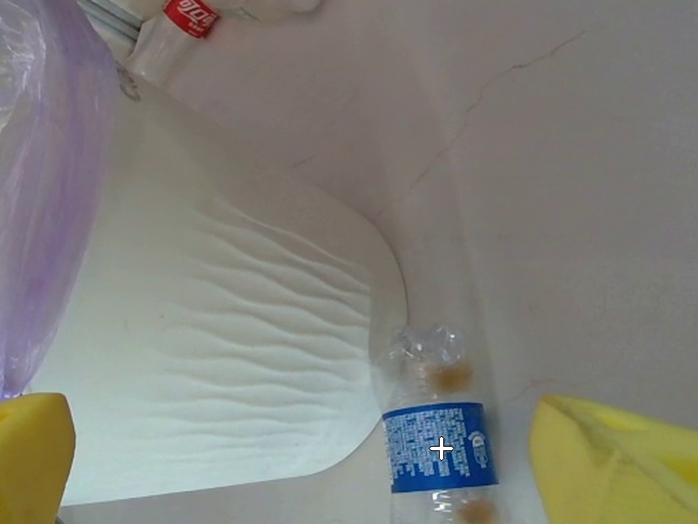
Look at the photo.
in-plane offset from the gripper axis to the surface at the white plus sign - right: 7.3 cm, then down: 15.2 cm
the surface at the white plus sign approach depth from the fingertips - 12.7 cm
